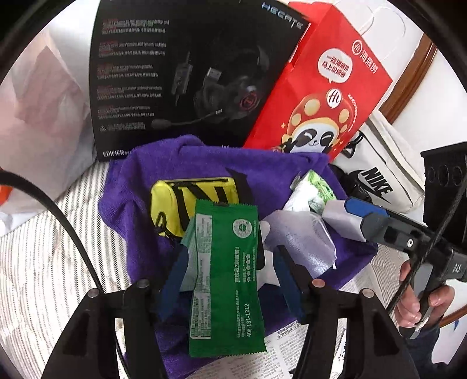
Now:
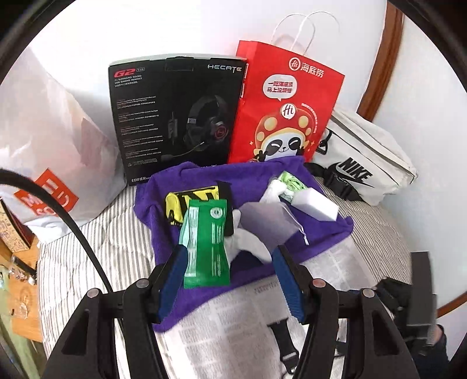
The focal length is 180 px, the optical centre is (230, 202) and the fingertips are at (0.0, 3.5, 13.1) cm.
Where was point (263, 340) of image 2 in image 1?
out of view
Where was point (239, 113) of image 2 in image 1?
[281, 81]
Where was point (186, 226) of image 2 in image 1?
[192, 250]
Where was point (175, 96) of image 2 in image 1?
[199, 30]
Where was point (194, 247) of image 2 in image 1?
[205, 289]
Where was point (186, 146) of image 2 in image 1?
[195, 111]
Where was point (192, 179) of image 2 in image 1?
[195, 162]
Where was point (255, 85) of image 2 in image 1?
[312, 52]
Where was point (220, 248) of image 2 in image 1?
[249, 291]
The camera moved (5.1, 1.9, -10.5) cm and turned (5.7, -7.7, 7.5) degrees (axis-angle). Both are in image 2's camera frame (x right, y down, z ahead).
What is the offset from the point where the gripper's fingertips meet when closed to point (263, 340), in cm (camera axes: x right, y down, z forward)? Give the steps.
Match in image 1: out of view, so can't triangulate
Estimated depth ~ 17.6 cm
Right of the camera ~ 4.2 cm
Down from the camera ~ 17.7 cm
From the fingertips = (right, down, depth) - fingertips = (4.2, 17.7, 17.6) - (0.0, 3.5, 13.1) = (4.2, 14.2, 4.5) cm
Between the fingers? no
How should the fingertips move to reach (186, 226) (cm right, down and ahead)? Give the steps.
Match in image 1: (192, 250)
Lens distortion: small
Corrected for the turn = (192, 250) rotated by (-5.7, 7.7, -7.5) degrees = (224, 272)
Parallax in y = 272 - 226 = 46 px
Pixels from centre = 272 - 202 = 70 px
Depth = (focal length * move down - pixels from centre * move ahead) / parallax = (180 * 1.9 - 70 * (-10.5)) / 46 = (342 - (-735)) / 46 = 1077 / 46 = 23.4 cm
Right of the camera ~ -5.9 cm
Down from the camera ~ 3.3 cm
From the fingertips = (right, down, depth) - fingertips = (-5.9, 3.3, 23.4) - (0.0, 3.5, 13.1) = (-5.9, -0.2, 10.3) cm
Between the fingers? no
